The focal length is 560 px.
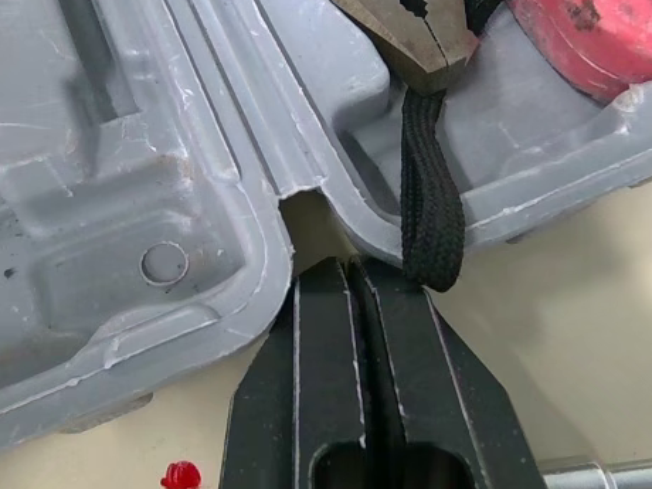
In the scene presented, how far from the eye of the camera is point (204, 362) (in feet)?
0.23

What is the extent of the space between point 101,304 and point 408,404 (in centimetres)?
5.6

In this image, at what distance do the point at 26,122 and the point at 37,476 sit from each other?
0.06 metres

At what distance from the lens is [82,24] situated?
4.12 inches

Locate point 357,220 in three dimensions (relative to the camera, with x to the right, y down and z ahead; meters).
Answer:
(0.004, -0.004, 0.082)

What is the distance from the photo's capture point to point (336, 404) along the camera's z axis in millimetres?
63

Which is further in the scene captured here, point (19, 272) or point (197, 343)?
point (19, 272)

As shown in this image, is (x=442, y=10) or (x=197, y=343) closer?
(x=197, y=343)

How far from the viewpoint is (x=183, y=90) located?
8.9 centimetres

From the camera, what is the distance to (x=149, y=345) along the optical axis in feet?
0.23

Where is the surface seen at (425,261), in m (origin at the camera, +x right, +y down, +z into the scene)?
(0.014, 0.002, 0.079)

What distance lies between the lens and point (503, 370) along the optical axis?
0.09m

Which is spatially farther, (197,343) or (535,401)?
(535,401)

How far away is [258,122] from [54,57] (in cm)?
3.9

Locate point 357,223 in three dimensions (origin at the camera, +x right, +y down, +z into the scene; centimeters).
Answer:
(0.4, -0.3, 8.2)

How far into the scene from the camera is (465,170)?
0.333 feet

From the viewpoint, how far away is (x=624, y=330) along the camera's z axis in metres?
0.10

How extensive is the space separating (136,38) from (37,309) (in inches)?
1.99

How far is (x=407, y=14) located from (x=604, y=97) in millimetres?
38

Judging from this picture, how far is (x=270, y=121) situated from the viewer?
88 millimetres

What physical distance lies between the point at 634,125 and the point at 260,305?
6.7cm
